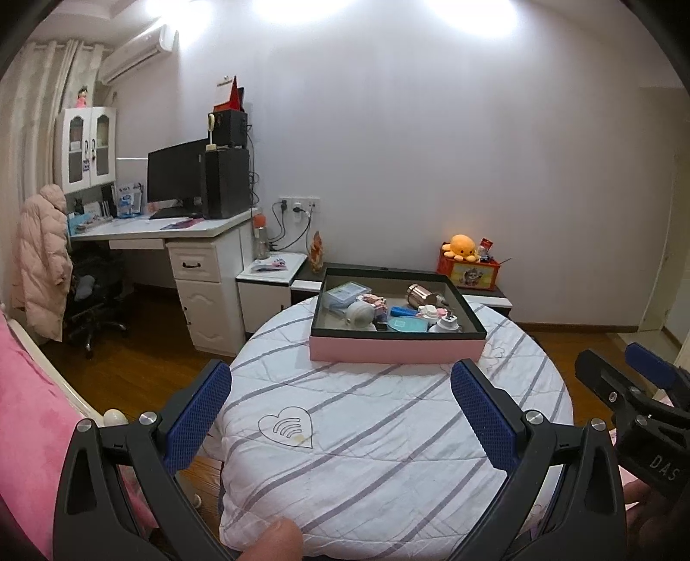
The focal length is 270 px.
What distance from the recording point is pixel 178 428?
0.061 metres

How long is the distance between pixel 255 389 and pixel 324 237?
4.291 ft

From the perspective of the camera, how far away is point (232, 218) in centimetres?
124.7

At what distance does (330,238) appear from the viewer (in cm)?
156.9

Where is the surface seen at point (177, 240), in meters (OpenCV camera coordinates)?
(-0.773, -0.210, 1.095)

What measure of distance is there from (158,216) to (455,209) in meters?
1.847

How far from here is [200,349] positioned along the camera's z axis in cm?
138.8

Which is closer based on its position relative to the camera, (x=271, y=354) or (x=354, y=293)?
(x=271, y=354)

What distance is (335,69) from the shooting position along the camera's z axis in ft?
3.746

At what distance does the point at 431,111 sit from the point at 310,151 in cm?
72.8

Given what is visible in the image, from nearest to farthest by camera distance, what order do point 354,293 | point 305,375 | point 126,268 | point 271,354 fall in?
1. point 305,375
2. point 271,354
3. point 354,293
4. point 126,268

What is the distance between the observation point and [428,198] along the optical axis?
1.400 metres

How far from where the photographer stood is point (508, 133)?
1.150 meters

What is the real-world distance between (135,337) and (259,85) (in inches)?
71.79

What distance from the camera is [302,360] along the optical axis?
1.292 ft

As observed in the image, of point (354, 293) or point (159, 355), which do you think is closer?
point (354, 293)

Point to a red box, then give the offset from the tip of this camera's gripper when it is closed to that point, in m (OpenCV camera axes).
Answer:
(470, 273), offset (0.716, -0.092, 1.191)

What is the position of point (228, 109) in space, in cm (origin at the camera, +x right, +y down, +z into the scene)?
(-56.1, -88.9, 105.7)
